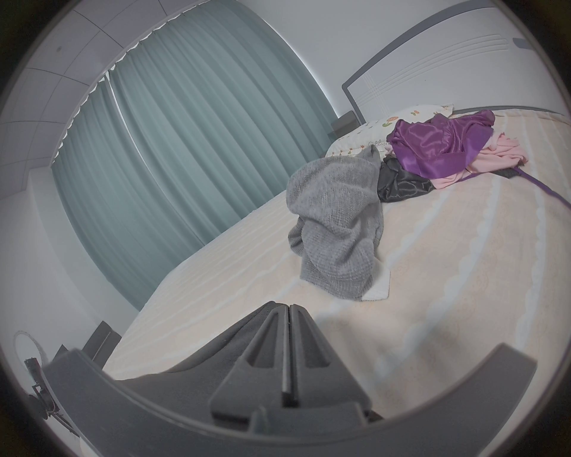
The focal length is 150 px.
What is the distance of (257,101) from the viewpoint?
43.32 inches

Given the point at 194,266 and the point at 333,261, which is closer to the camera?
the point at 333,261

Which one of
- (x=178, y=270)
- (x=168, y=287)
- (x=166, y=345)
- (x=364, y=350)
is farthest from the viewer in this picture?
(x=178, y=270)

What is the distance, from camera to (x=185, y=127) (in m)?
1.032

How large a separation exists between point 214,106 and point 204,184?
69.1 cm

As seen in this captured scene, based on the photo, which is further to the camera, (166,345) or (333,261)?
(166,345)

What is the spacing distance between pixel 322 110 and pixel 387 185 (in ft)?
4.901

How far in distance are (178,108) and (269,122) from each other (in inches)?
32.77

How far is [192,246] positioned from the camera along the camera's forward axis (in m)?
1.372

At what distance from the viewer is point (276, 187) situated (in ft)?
4.433

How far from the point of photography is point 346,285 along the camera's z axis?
0.130 m

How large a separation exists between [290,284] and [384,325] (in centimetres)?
13.8

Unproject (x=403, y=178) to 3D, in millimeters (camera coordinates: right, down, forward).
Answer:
(208, -87, 222)

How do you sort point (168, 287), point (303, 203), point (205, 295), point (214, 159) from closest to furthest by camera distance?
1. point (303, 203)
2. point (205, 295)
3. point (168, 287)
4. point (214, 159)

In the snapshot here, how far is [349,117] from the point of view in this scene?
3.522 ft

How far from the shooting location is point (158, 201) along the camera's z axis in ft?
3.915

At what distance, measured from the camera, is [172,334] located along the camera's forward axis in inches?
10.30

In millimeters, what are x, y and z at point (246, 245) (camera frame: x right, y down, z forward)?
(-126, 56, 495)

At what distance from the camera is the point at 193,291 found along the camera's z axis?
41.5 centimetres

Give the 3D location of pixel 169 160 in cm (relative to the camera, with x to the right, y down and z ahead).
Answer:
(-102.4, -59.6, 109.1)

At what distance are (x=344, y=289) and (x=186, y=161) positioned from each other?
1.492m

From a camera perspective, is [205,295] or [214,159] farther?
[214,159]

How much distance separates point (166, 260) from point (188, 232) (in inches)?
18.68
